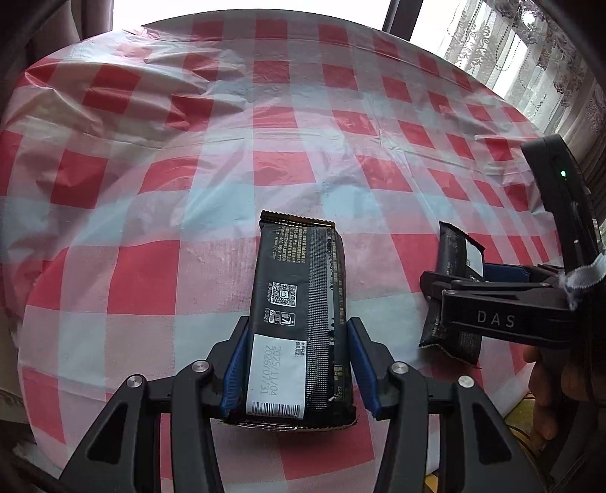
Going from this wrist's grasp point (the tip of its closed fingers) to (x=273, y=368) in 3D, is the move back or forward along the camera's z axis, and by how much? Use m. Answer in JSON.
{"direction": "back", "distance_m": 0.033}

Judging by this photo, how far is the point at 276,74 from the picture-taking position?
27.2cm

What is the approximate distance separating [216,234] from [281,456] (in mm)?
155

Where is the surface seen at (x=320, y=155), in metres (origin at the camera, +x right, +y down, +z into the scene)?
(0.024, -0.113, 0.229)

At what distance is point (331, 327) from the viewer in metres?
0.111

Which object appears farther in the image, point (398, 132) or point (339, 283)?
point (398, 132)

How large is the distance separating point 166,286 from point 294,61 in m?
0.375

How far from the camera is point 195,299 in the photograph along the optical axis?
0.138m

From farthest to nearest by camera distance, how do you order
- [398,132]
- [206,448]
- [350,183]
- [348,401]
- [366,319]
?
1. [398,132]
2. [350,183]
3. [366,319]
4. [348,401]
5. [206,448]

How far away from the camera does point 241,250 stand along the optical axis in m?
0.160

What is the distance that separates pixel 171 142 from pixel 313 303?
23.9cm

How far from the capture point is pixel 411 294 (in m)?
0.163

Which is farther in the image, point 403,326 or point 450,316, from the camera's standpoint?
point 403,326

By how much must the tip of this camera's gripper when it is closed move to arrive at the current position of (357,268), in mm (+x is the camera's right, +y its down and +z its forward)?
(43, -30, 36)

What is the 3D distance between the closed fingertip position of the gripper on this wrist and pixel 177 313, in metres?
0.077

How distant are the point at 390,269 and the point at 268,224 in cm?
9.8

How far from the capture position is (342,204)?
19.6 centimetres

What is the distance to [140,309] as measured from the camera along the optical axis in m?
0.127

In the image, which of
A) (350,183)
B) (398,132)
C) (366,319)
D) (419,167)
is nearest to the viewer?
(366,319)

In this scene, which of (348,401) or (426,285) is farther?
(426,285)

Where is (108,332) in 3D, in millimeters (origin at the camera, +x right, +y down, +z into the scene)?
(-128, 47, 113)

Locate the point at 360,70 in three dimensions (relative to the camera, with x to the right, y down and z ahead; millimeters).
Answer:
(106, -332, 293)

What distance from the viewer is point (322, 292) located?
121mm

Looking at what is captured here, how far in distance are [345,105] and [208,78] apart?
20.8 centimetres

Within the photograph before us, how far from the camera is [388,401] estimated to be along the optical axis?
62 millimetres

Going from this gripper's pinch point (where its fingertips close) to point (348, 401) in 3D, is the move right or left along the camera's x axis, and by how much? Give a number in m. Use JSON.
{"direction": "right", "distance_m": 0.024}

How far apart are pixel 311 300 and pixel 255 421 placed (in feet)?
0.214
